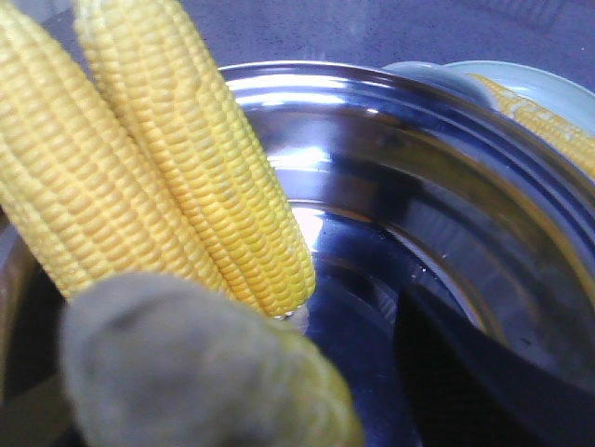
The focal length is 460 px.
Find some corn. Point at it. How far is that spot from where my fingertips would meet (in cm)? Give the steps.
Where the fingertips would meet: pixel (287, 317), depth ≈ 12.0 cm
Corn: pixel (153, 67), depth ≈ 16.4 cm
Forward = object depth − fingertip depth = 16.4 − 12.0 = 4.4 cm
Right of the fingertips ≈ -4.7 cm
Down from the fingertips ≈ -7.8 cm
Total distance = √(forward² + right² + down²) = √(4.4² + (-4.7)² + (-7.8)²) = 10.1 cm
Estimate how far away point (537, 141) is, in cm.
19.7
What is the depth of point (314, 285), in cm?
22.7
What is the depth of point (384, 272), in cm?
26.5
